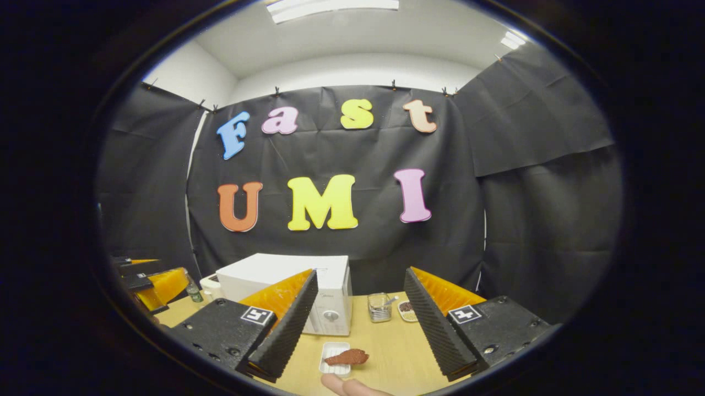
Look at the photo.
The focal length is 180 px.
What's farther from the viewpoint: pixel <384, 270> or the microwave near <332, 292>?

pixel <384, 270>

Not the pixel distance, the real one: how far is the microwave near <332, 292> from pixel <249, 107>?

49.6 in

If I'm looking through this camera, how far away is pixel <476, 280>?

29.8 in

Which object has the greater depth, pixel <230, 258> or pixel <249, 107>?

pixel <249, 107>

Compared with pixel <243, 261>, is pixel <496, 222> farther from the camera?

yes

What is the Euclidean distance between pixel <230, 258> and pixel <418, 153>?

47.4 in

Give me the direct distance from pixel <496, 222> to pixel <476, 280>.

16.0 in

